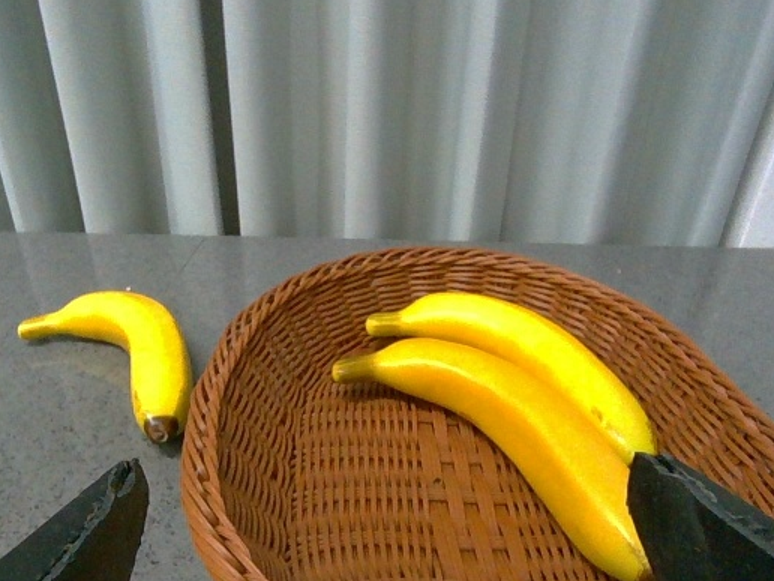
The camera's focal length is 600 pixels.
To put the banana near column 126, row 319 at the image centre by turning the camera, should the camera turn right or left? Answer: left
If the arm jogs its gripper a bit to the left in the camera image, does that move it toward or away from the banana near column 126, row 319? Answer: toward
